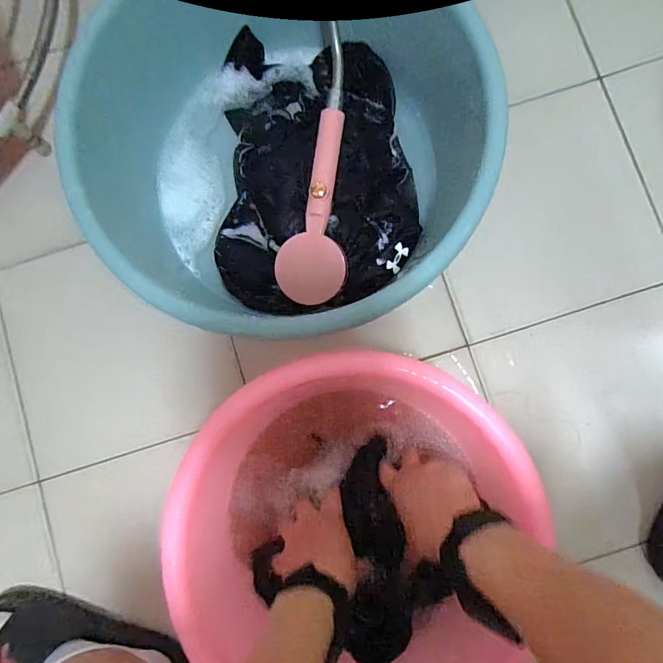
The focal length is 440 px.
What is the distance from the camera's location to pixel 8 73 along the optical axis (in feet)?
2.036

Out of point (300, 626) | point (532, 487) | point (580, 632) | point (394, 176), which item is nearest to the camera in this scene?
point (580, 632)

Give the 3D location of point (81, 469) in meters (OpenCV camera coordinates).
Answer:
(-0.341, 0.189, 0.605)

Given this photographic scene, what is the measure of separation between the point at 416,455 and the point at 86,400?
0.474m

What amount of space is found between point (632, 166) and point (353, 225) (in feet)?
1.245

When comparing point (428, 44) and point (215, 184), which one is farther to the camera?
point (215, 184)

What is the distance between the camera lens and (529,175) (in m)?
0.594

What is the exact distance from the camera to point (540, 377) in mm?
578

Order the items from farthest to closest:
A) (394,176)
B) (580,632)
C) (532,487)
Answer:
1. (394,176)
2. (532,487)
3. (580,632)

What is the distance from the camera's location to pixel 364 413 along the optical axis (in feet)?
1.764

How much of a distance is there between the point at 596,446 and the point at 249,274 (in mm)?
496

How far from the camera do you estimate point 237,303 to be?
57.1 cm

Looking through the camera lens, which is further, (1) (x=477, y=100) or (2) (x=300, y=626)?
(1) (x=477, y=100)

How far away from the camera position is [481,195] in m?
0.423

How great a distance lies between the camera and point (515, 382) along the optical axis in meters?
0.579

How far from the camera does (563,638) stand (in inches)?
11.02

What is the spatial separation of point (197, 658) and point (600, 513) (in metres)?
0.495

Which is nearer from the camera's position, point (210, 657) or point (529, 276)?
point (210, 657)

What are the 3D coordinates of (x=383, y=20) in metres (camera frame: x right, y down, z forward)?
(0.062, -0.376, 0.534)

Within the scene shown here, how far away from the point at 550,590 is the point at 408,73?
562mm

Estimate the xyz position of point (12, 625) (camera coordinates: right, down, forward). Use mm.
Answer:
(-385, 356, 535)

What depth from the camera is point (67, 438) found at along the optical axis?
2.044 ft

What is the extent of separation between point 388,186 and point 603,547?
529 millimetres
